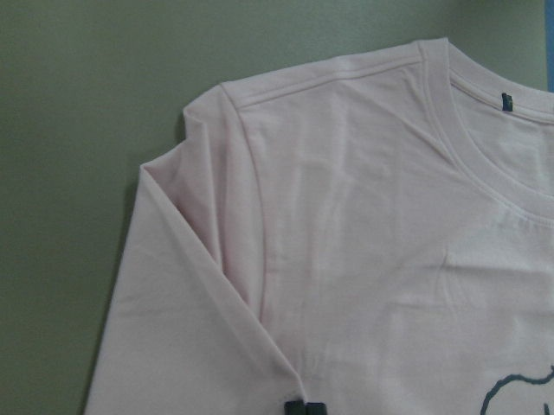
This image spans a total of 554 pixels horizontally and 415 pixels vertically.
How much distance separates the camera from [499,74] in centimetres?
27.5

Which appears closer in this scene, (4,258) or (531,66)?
(4,258)

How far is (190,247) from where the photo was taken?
0.659ft

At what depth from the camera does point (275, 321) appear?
0.208 m

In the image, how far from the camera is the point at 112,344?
185 millimetres

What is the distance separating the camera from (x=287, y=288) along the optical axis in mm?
212

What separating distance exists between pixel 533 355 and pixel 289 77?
228 millimetres

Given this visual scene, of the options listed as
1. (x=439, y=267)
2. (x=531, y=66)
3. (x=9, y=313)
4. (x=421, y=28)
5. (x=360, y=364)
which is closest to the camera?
(x=9, y=313)

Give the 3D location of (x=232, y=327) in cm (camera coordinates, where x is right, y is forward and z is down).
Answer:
(-2.2, 19.6, 5.7)

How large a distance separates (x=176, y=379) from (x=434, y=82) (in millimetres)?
230

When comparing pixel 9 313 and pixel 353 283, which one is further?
pixel 353 283

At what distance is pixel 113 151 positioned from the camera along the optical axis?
7.79 inches

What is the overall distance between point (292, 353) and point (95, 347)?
0.309 ft

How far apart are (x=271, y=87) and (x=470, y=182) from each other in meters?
0.139

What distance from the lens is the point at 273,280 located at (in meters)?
0.211

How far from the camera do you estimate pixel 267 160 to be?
0.717 feet

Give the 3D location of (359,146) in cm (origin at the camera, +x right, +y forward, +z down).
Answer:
(4.8, 23.6, -3.7)

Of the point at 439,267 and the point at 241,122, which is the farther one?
the point at 439,267

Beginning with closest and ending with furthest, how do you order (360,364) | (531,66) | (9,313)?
1. (9,313)
2. (360,364)
3. (531,66)

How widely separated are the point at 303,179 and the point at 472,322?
13.4 centimetres

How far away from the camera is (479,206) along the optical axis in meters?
0.255

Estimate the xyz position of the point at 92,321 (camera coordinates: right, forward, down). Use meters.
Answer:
(-0.085, 0.185, 0.051)

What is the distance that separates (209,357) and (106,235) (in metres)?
0.077
